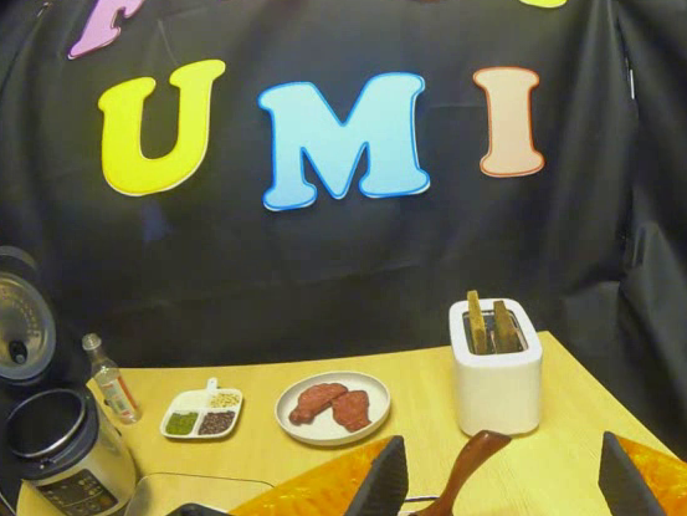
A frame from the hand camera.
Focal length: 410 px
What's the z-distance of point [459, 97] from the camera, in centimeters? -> 80.6
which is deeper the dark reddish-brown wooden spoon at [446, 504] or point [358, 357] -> point [358, 357]
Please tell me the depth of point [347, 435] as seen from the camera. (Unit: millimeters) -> 533
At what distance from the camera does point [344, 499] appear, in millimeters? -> 97
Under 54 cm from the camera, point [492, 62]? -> No.
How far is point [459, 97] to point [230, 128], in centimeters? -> 50.6
